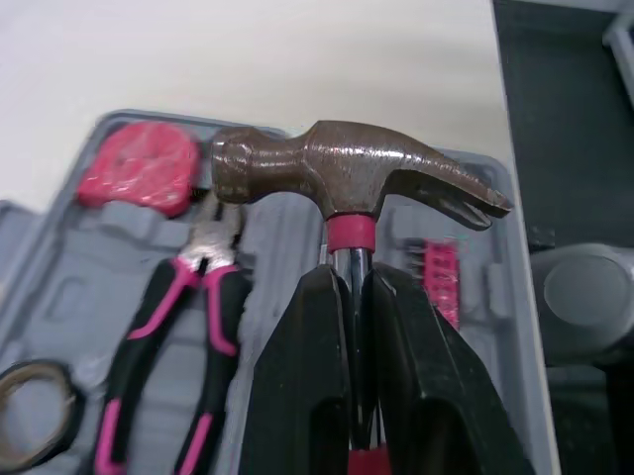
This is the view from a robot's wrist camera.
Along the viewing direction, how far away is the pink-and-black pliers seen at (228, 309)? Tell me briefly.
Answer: Estimated at 18.2 centimeters.
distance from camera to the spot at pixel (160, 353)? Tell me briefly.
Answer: Looks like 17.6 centimeters.
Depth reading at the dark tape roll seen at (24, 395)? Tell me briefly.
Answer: Its depth is about 16.7 centimeters.
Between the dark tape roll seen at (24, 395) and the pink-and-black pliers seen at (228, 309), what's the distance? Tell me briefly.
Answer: I get 9.3 centimeters.
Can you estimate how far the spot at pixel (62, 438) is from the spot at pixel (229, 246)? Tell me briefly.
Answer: approx 10.6 centimeters
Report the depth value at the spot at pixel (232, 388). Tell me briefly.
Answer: Depth: 17.0 centimeters.
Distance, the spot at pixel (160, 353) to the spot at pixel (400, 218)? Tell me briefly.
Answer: Close to 13.8 centimeters.
